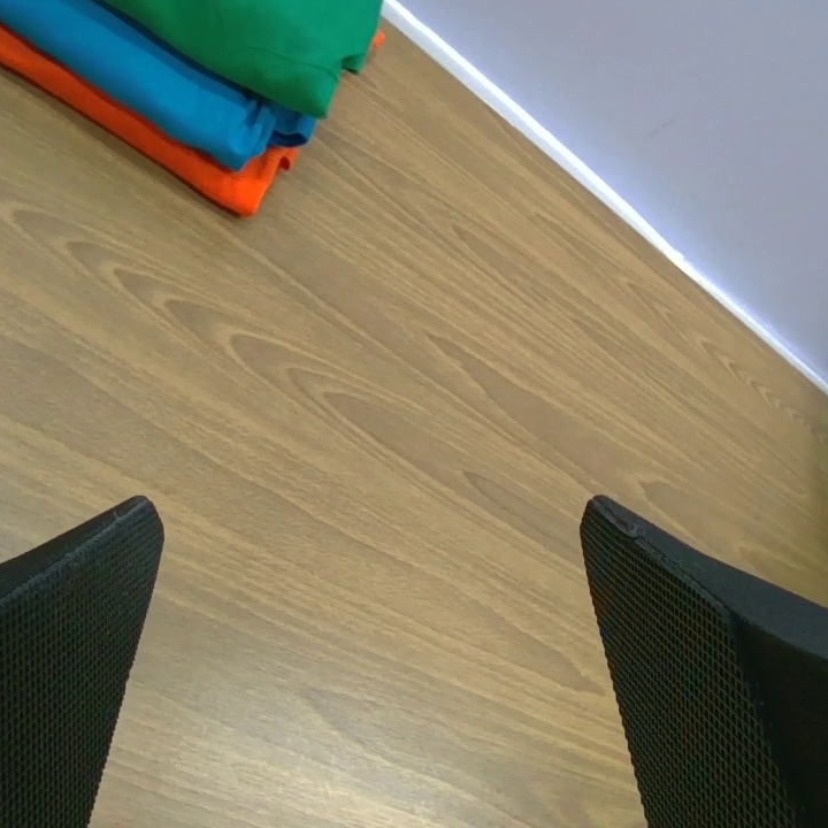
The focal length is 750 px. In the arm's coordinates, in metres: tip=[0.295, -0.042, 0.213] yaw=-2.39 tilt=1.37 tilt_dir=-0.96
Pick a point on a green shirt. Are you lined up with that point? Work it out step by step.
Green shirt: at (280, 44)
Spot straight below the gripper: (108, 653)
Offset right in the picture ≈ 0.007 m
Offset up in the picture ≈ 0.254 m
Picture right, in the arm's axes = (cos(yaw), sin(yaw)) = (cos(-2.39), sin(-2.39)) = (-0.731, -0.683)
Picture up, in the arm's axes = (-sin(yaw), cos(yaw)) = (0.683, -0.731)
Move = offset right × picture right + offset up × picture up = 0.007 × (-0.731, -0.683) + 0.254 × (0.683, -0.731) = (0.168, -0.190) m
Goal = tip + move = (0.295, -0.042) + (0.168, -0.190) = (0.463, -0.232) m
Distance to move = √(0.168² + (-0.190)²) = 0.254 m
Lined up (within 0.02 m)? 0.254 ≥ 0.02, so no
